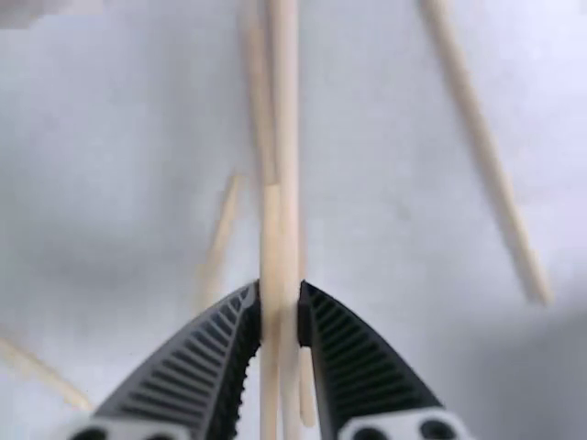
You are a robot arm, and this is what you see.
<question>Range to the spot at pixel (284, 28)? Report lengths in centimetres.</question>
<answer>The spot at pixel (284, 28) sits about 18.3cm away.</answer>
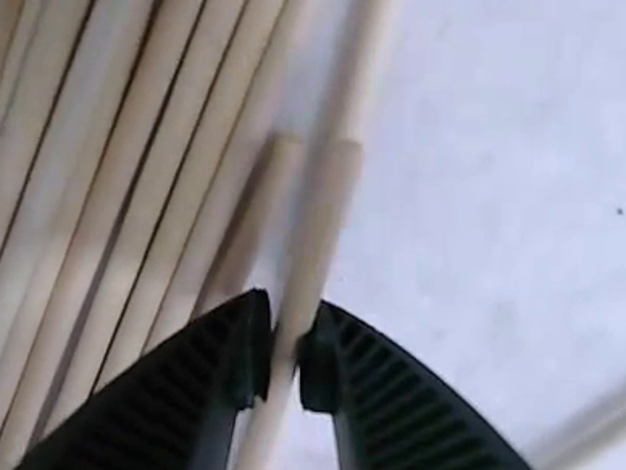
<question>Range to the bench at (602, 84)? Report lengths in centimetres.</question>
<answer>The bench at (602, 84) sits about 11.3cm away.</answer>
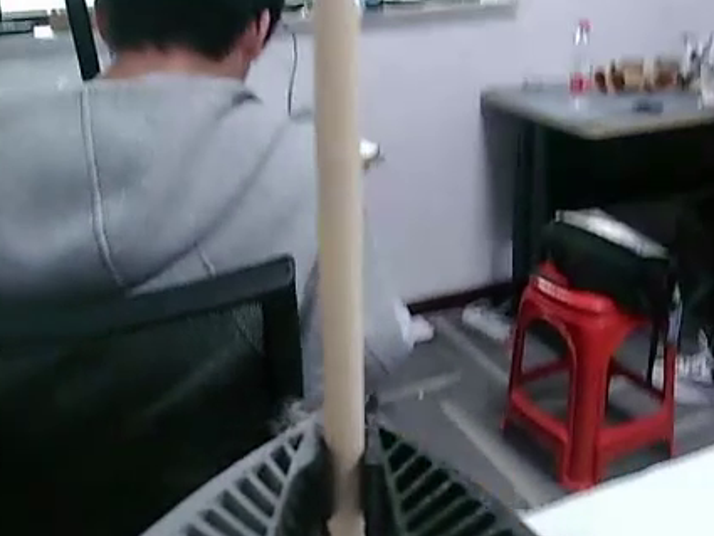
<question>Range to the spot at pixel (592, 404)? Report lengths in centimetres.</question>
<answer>The spot at pixel (592, 404) sits about 179.0cm away.</answer>
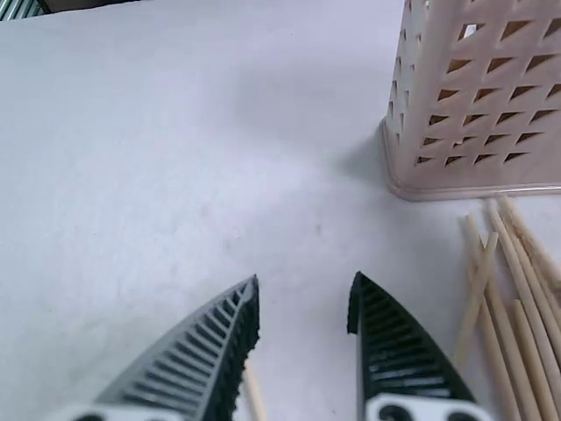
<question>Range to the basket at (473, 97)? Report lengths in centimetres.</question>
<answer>The basket at (473, 97) sits about 20.3cm away.</answer>
